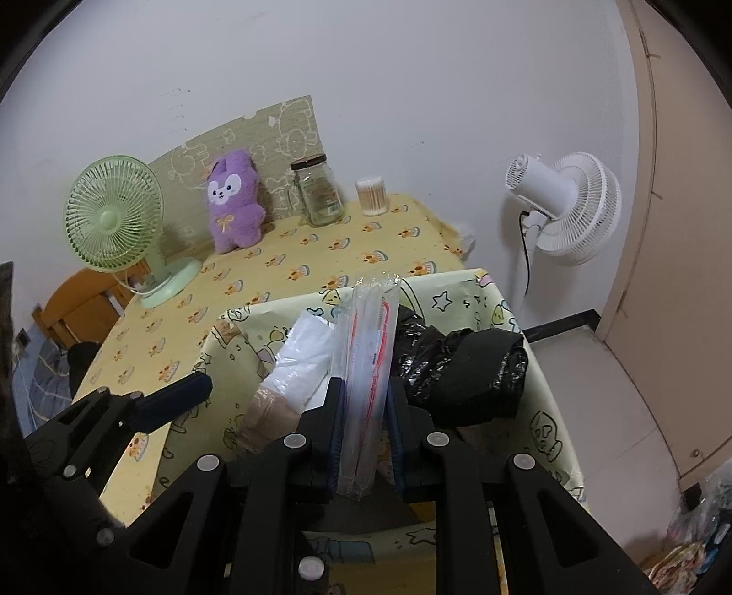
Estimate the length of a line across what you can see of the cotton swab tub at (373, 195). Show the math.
Physical size ≈ 5.6 cm
Opposite edges: (358, 200), (386, 193)
Apparent size = √((386 - 358)² + (200 - 193)²) = 29 px
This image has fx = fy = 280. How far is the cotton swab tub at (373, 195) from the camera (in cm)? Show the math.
Depth = focal length × physical size / apparent size = 280 × 5.6 / 29 = 54.1 cm
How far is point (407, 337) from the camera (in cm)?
14.7
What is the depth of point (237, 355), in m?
0.196
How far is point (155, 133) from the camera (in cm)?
43.6
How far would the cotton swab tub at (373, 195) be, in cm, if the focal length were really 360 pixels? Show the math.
Depth = focal length × physical size / apparent size = 360 × 5.6 / 29 = 69.5 cm
